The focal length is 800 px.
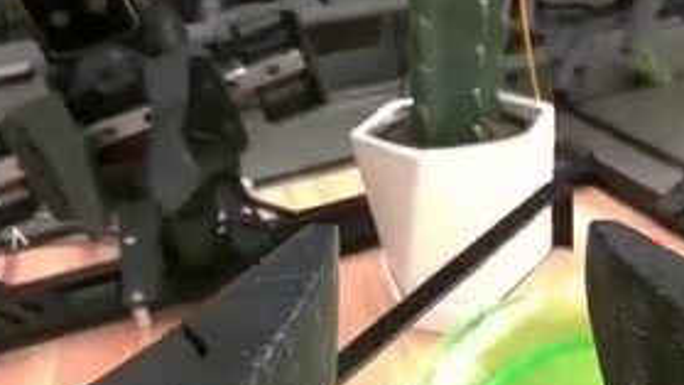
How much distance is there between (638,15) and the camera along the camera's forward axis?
3.394 m

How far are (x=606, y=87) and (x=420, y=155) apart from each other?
3.217 meters

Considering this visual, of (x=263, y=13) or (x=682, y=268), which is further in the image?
(x=263, y=13)

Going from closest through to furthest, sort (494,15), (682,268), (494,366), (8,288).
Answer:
(682,268), (494,366), (494,15), (8,288)

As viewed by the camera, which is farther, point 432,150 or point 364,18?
point 364,18

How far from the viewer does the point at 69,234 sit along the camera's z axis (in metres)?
0.813

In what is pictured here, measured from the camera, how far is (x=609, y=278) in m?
0.096

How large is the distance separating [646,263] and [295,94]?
31.0 cm

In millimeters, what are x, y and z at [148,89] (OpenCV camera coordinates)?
(-86, -47, 363)

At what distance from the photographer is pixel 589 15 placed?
3.427 m

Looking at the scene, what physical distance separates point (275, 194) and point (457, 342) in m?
0.548

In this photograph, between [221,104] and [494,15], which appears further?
[494,15]

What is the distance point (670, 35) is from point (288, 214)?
390.9 centimetres

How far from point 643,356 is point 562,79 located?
11.617ft

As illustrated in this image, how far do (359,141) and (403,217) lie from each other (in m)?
0.064

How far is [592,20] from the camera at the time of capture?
3421 mm

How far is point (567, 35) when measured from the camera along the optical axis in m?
3.425

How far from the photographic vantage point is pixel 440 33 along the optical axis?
0.511 meters

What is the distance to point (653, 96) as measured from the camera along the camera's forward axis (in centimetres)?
336.2

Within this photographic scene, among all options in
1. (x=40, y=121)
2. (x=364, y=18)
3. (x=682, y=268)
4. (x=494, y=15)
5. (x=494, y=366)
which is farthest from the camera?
(x=364, y=18)

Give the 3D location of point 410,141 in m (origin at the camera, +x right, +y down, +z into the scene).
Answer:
(0.050, -0.037, 0.573)

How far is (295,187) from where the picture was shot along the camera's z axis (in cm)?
84.0

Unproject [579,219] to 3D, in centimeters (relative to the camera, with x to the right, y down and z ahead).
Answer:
(20.8, 2.3, 69.2)
